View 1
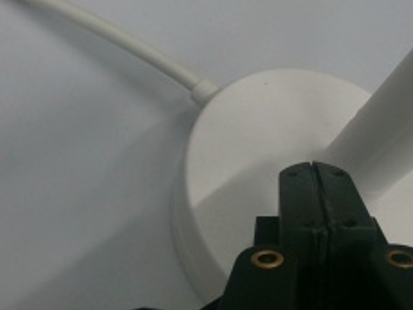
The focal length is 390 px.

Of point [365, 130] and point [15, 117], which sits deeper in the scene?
Point [15, 117], I'd say.

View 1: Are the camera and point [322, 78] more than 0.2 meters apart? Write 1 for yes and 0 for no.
0

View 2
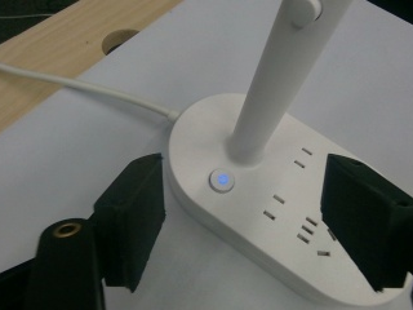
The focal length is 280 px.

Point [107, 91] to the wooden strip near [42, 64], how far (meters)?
My estimate is 0.098 meters.

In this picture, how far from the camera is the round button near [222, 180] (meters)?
Looks like 0.175 meters.

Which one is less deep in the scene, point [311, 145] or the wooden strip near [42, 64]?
Point [311, 145] is in front.

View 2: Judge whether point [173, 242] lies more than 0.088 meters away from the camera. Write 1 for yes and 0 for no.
1

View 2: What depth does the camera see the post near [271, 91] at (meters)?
Roughly 0.124 meters from the viewpoint.

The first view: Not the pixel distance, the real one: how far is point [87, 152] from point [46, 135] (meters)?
They're about 0.015 meters apart.

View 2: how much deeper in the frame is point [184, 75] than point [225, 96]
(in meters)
It's 0.045 meters deeper.

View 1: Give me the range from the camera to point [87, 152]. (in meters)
Maybe 0.146 meters.

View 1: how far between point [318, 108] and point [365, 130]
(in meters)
About 0.055 meters apart.

